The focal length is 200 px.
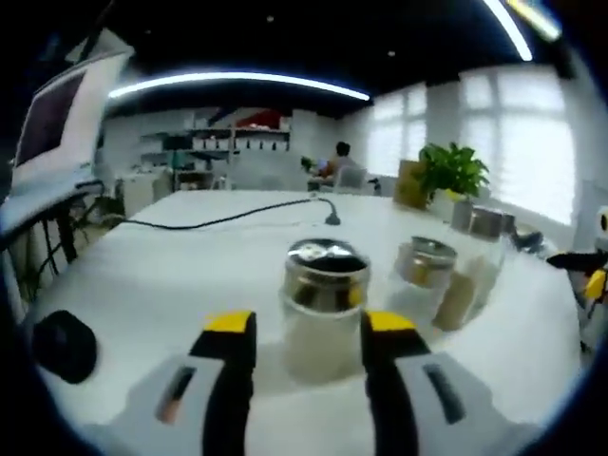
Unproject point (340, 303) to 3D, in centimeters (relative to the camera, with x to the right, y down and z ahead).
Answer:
(1.4, 3.5, 8.4)

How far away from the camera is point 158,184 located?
8.965ft

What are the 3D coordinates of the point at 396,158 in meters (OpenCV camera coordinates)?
(1.566, -1.208, 3.183)

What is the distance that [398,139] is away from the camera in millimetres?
3074

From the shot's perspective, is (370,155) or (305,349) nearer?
(305,349)

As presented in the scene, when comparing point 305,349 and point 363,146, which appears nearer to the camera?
point 305,349

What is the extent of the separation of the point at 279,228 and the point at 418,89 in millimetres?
3554

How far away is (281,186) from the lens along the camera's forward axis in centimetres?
141.1

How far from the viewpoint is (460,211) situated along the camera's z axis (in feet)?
0.452

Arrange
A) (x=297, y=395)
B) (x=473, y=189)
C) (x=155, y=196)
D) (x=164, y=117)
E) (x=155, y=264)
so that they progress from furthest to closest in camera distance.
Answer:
1. (x=164, y=117)
2. (x=155, y=196)
3. (x=473, y=189)
4. (x=155, y=264)
5. (x=297, y=395)

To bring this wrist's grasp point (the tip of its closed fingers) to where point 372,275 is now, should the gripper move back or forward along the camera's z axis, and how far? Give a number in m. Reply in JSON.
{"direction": "forward", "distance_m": 0.128}

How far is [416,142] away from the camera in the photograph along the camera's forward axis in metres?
2.677

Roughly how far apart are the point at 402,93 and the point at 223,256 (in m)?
3.947

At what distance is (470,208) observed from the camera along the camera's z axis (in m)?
0.126

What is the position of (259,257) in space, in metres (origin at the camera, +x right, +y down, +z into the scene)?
(-0.071, 0.047, 0.276)

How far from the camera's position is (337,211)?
64.4 cm

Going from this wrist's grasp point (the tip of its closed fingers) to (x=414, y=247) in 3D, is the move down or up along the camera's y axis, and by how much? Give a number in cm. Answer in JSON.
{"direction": "up", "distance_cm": 3.6}

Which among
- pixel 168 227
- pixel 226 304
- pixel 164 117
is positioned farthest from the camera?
pixel 164 117

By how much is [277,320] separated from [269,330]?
1.4 cm

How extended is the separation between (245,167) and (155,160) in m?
3.989

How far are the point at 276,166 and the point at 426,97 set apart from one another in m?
2.797

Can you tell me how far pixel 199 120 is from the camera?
12.794 ft

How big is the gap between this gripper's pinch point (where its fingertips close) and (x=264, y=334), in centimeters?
5.5

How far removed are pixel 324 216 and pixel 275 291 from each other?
1.214 feet

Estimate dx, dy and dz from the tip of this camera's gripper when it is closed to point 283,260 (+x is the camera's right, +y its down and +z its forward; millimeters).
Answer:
(-34, -1, 151)

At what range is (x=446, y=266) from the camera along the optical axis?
101mm

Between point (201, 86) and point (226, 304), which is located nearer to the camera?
point (226, 304)
